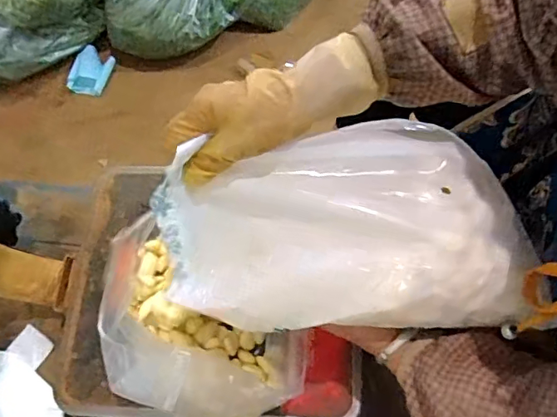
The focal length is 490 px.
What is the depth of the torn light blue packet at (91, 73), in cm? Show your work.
Endpoints: (94, 46), (71, 91)
Actual size ≈ 10.2 cm
Apparent size = √((94 − 71)² + (91 − 46)²) = 51 px
Depth = focal length × actual size / apparent size = 490 × 10.2 / 51 = 98.0 cm
